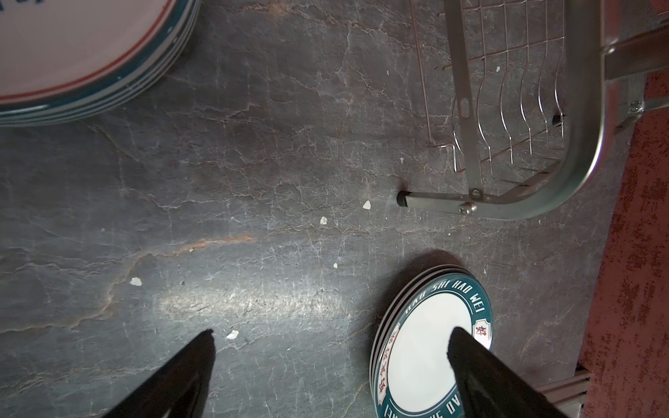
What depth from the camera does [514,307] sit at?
378 millimetres

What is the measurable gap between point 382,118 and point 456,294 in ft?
0.687

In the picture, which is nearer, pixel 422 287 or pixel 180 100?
pixel 180 100

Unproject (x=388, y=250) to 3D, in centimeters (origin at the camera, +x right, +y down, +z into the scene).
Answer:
(5.7, 4.1, 25.5)

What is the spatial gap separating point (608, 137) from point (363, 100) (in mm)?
164

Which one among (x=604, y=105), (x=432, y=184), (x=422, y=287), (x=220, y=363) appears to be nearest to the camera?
(x=604, y=105)

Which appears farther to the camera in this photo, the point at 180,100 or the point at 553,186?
the point at 180,100

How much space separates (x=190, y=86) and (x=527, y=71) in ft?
1.332

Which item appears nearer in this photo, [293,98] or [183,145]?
[183,145]

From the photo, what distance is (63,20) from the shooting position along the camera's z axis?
11.3 centimetres

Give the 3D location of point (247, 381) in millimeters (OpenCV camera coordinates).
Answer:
(-75, 139, 204)

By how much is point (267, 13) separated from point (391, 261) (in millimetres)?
237

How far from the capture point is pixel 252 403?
0.208 m

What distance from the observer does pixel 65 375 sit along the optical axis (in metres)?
0.152

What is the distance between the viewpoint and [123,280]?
0.522ft

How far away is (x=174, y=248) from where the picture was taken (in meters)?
0.170

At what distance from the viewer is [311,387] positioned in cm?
23.3

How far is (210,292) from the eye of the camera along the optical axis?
0.183 meters

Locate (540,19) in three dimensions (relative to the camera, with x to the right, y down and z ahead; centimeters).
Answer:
(27.8, -24.0, 32.0)

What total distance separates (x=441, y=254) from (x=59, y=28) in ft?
1.137

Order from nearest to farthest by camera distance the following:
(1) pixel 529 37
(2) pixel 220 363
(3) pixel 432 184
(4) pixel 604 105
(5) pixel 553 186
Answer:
(4) pixel 604 105 → (5) pixel 553 186 → (2) pixel 220 363 → (3) pixel 432 184 → (1) pixel 529 37

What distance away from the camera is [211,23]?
0.164 metres

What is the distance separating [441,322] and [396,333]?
8.4 centimetres
